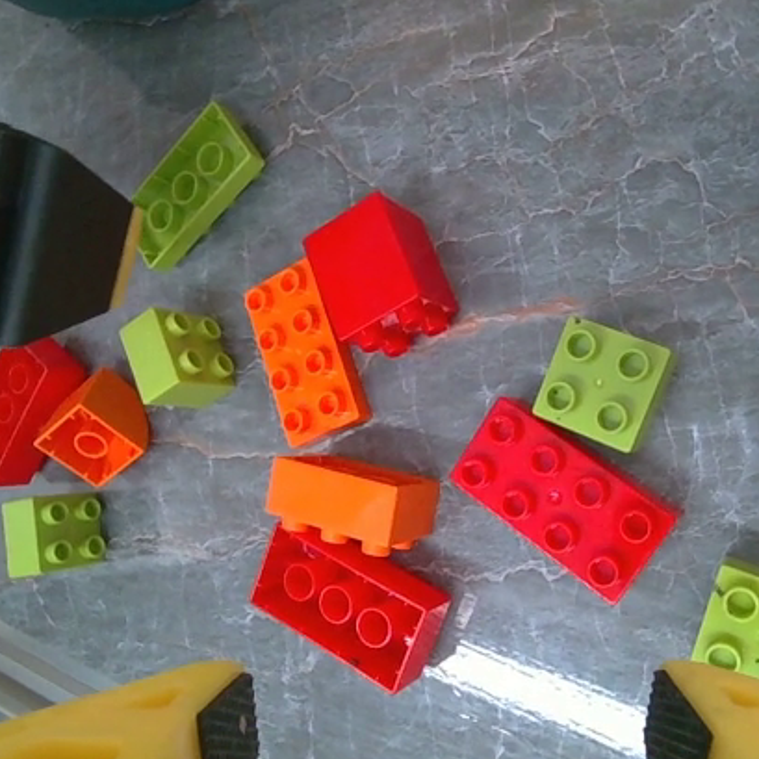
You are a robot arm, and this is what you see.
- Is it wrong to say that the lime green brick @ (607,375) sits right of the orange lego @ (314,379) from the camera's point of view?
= no
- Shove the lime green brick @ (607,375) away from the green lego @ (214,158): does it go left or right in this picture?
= right
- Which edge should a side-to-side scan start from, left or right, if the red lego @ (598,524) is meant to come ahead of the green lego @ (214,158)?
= right
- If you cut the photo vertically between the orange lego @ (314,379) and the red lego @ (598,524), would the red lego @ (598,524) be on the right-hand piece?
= yes
